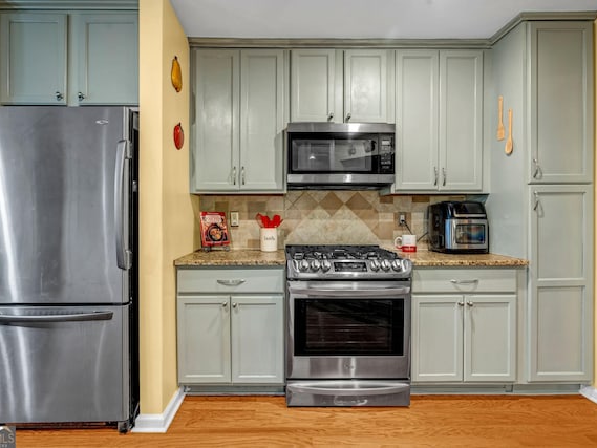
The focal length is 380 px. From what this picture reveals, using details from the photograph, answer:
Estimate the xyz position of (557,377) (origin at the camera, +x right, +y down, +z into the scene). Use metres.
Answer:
(1.71, 1.01, 2.55)

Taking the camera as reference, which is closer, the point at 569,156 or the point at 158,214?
the point at 158,214

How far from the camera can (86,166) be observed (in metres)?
1.99

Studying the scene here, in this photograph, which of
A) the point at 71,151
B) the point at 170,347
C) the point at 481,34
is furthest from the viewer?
the point at 481,34

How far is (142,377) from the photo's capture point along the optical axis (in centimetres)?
216

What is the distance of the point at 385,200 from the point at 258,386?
1.78 meters

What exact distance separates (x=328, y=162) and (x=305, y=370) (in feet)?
4.77

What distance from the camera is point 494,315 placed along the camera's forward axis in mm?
2542

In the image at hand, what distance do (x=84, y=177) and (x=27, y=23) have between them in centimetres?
126

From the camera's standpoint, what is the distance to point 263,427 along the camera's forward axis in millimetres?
2222

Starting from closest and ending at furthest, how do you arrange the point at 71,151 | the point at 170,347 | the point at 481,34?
the point at 71,151
the point at 170,347
the point at 481,34

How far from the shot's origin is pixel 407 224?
3237mm

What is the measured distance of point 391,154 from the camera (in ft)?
9.07

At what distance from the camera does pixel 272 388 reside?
8.52 feet

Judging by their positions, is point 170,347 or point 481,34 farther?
point 481,34

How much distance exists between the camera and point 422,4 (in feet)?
7.88

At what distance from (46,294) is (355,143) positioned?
2175mm

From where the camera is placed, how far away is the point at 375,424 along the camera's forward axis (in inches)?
89.7

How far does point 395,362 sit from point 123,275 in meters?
1.77

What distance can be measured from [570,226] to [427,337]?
1.19 metres

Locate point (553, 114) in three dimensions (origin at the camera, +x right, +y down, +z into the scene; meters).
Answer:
(1.68, -0.72, 2.55)

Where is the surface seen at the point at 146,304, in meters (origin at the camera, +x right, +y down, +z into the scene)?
(-0.89, 0.47, 2.16)

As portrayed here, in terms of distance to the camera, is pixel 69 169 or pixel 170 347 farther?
pixel 170 347
